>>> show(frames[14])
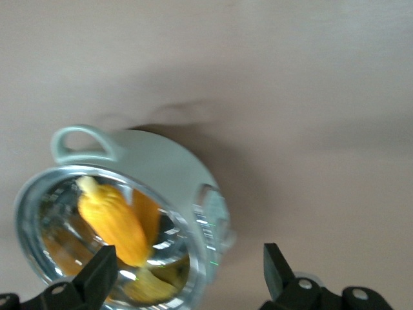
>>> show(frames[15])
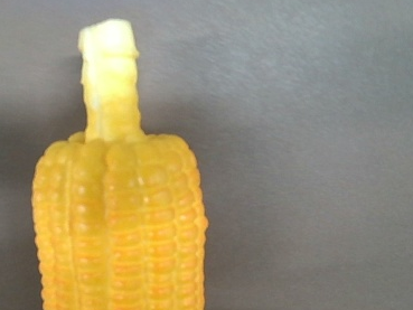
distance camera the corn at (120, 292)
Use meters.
Close to 0.111 meters.
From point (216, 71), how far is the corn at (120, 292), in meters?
roughly 0.083 meters
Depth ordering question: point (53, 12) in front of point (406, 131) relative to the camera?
Yes.
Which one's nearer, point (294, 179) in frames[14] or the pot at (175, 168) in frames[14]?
Should be the pot at (175, 168) in frames[14].
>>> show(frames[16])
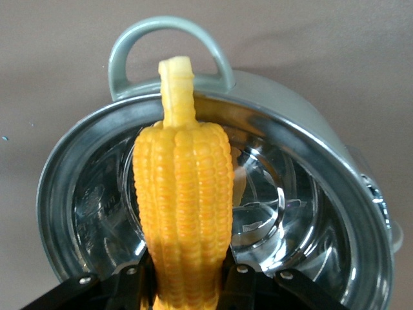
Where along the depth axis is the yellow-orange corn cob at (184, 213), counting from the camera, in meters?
It's about 0.118 meters away.
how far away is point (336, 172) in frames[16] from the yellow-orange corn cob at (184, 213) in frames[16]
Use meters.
About 0.078 meters.
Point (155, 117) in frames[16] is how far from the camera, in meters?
Depth: 0.139 meters.
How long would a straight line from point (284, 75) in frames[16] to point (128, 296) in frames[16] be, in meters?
Roughly 0.216 meters in a straight line.
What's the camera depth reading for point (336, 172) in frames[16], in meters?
I'd say 0.124 meters.
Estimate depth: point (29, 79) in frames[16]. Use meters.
Depth: 0.288 meters.
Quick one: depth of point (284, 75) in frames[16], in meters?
Close to 0.233 meters.
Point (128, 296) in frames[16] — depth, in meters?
Roughly 0.091 meters from the viewpoint.
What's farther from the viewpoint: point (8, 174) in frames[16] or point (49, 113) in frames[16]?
Point (8, 174) in frames[16], it's more distant.
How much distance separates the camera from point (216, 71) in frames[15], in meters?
Maybe 0.155 meters.
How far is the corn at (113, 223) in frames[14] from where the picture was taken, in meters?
Approximately 0.305 meters.
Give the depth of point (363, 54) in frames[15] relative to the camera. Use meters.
The camera is 0.162 meters from point (363, 54) in frames[15].
